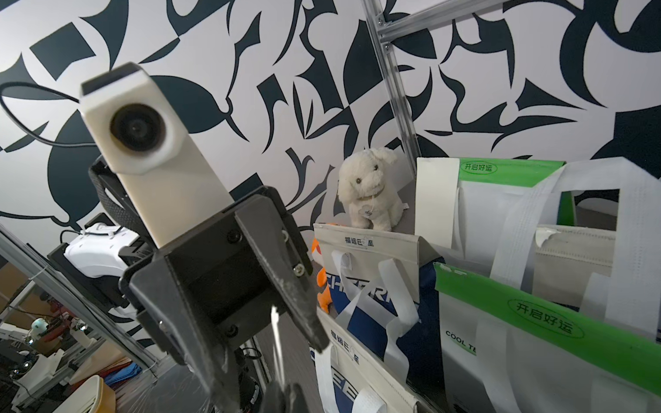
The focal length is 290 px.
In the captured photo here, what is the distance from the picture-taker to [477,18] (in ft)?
2.138

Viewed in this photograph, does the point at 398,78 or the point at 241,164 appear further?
the point at 398,78

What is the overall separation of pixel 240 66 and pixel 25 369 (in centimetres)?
127.9

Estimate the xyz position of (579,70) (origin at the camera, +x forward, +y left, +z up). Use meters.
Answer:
(0.567, -0.411, 0.209)

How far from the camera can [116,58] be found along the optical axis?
593 millimetres

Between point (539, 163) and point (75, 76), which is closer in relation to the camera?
point (539, 163)

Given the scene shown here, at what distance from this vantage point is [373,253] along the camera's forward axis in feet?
1.466

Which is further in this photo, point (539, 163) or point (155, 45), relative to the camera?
point (155, 45)

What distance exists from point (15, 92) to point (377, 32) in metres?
0.845

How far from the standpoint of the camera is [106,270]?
38.7cm

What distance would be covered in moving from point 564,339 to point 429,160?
1.054 feet

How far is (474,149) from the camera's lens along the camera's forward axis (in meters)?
0.829

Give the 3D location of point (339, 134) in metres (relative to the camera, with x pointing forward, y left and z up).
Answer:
(0.897, -0.019, 0.195)

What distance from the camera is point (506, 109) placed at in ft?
2.304

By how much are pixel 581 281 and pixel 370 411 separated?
0.766 feet

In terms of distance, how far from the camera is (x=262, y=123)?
0.776 meters

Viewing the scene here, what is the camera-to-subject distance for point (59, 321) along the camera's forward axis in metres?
0.959
